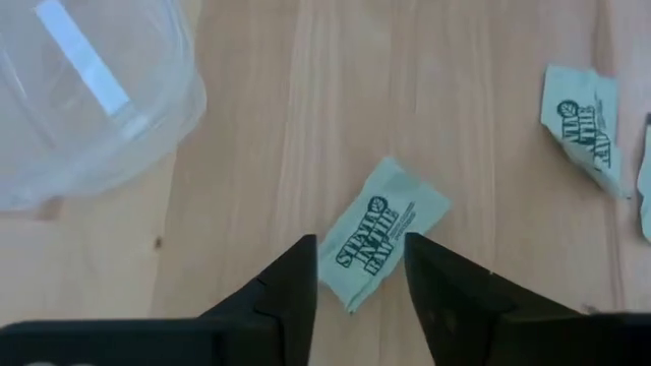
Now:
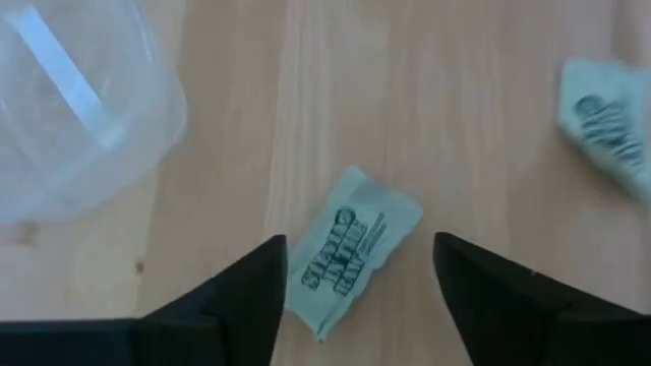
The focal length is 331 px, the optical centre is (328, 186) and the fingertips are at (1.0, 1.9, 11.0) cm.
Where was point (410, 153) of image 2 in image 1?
[414, 143]
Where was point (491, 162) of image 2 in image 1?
[484, 153]
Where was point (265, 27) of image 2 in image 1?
[278, 23]
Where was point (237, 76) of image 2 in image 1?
[251, 68]
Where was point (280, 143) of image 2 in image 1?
[293, 131]
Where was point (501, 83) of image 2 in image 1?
[493, 84]
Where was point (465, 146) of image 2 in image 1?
[461, 139]
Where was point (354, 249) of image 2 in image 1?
[385, 234]
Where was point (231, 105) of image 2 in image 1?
[245, 95]
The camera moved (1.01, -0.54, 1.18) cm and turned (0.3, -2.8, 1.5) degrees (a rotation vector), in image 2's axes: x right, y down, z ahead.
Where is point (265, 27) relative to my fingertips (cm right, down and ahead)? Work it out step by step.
In image 1: (278, 23)
Lens distortion: small
Corrected for the turn = (278, 23) rotated by (-0.3, 2.8, -1.5) degrees = (290, 27)
Parallax in x = 290 − 265 = 25 px
Pixels from centre = 290 − 328 = -38 px
Depth = (focal length × move right − pixels from centre × move ahead) ÷ parallax = (331 × 1.01 − (-38) × 1.18) ÷ 25 = (334.31 − (-44.84)) ÷ 25 = 379.15 ÷ 25 = 15.2 cm
Right of the camera = (x − centre x) × depth ÷ focal length = (265 − 328) × 15.2 ÷ 331 = -2.9 cm
Down from the camera = (y − centre y) × depth ÷ focal length = (27 − 186) × 15.2 ÷ 331 = -7.3 cm
From the fingertips = (right, down, depth) − fingertips = (-2.9, -7.3, 15.2) − (1.0, 1.9, 11.0) = (-3.9, -9.2, 4.2) cm
Between the fingers? no
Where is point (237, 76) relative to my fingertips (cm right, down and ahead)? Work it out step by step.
In image 1: (251, 68)
Lens distortion: small
Corrected for the turn = (251, 68) rotated by (-0.3, 2.8, -1.5) degrees = (265, 73)
Parallax in x = 265 − 237 = 28 px
Pixels from centre = 265 − 328 = -63 px
Depth = (focal length × move right − pixels from centre × move ahead) ÷ parallax = (331 × 1.01 − (-63) × 1.18) ÷ 28 = (334.31 − (-74.34)) ÷ 28 = 408.65 ÷ 28 = 14.6 cm
Right of the camera = (x − centre x) × depth ÷ focal length = (237 − 328) × 14.6 ÷ 331 = -4.0 cm
Down from the camera = (y − centre y) × depth ÷ focal length = (76 − 186) × 14.6 ÷ 331 = -4.9 cm
From the fingertips = (right, down, depth) − fingertips = (-4.0, -4.9, 14.6) − (1.0, 1.9, 11.0) = (-5.0, -6.8, 3.6) cm
Between the fingers? no
